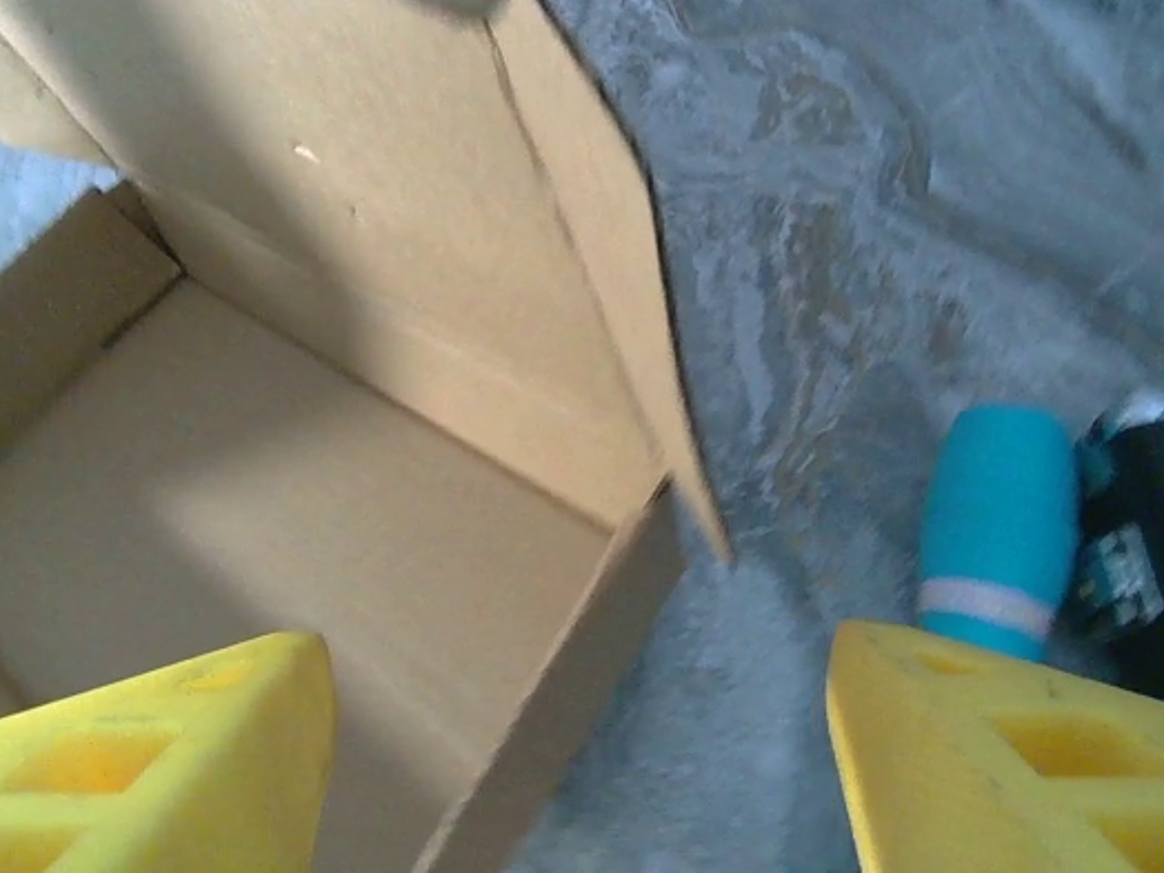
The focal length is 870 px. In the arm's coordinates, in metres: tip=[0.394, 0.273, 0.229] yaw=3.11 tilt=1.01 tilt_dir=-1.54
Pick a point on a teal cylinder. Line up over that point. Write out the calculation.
Teal cylinder: at (996, 518)
Spot straight below the gripper: (650, 813)
Error right in the image ≈ 0.110 m
Error up in the image ≈ 0.073 m
Image right, in the arm's axes = (cos(yaw), sin(yaw)) = (cos(3.11), sin(3.11)) = (-1.000, 0.032)
Image up, in the arm's axes = (-sin(yaw), cos(yaw)) = (-0.032, -1.000)
Move = error right × image right + error up × image up = 0.110 × (-1.000, 0.032) + 0.073 × (-0.032, -1.000) = (-0.112, -0.069) m
Target = tip + move = (0.394, 0.273) + (-0.112, -0.069) = (0.282, 0.204) m
Distance to move = √((-0.112)² + (-0.069)²) = 0.132 m
Lined up already (within 0.02 m)? 0.132 ≥ 0.02, so no
